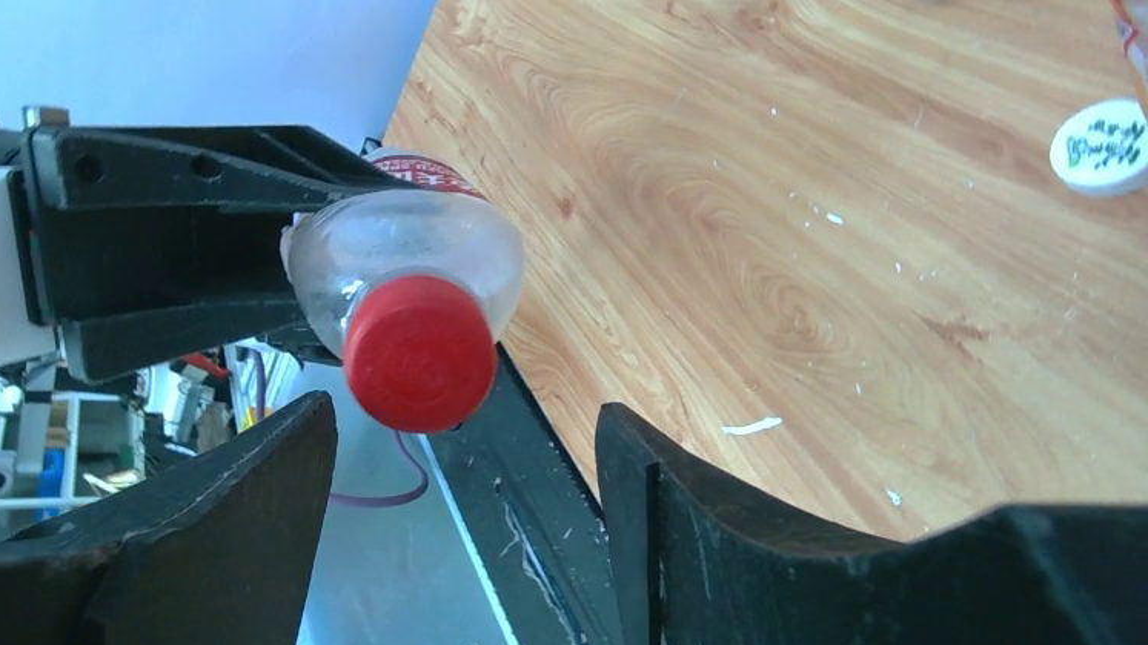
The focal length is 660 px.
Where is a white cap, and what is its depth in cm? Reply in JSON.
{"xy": [1101, 140], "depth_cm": 21.8}
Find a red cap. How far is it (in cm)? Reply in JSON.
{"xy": [421, 346], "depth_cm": 12.9}
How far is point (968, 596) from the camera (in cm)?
3.6
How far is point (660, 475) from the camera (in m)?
0.10
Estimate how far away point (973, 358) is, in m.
0.25
